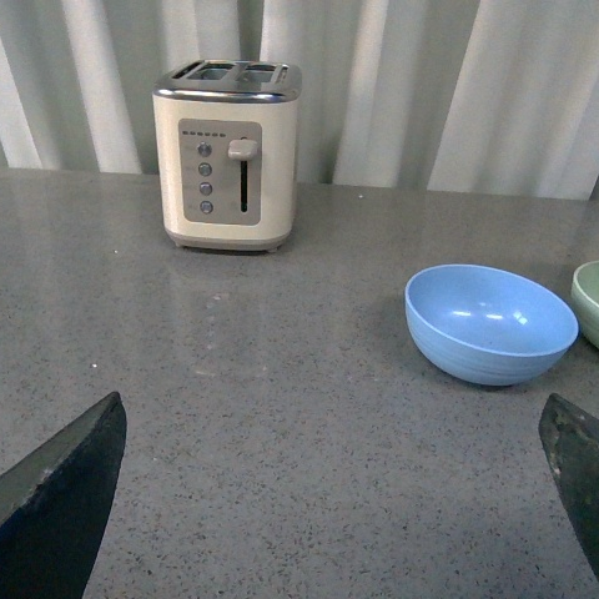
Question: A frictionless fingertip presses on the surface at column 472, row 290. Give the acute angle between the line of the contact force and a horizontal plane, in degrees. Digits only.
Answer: 23

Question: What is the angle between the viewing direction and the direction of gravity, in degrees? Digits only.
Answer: 59

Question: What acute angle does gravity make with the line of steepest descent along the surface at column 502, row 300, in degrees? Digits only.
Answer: 24

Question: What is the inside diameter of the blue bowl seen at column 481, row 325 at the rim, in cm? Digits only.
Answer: 12.8

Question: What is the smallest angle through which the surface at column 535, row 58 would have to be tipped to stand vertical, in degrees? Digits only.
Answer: 3

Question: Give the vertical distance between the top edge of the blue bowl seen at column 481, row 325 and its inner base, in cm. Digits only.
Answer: 4.6

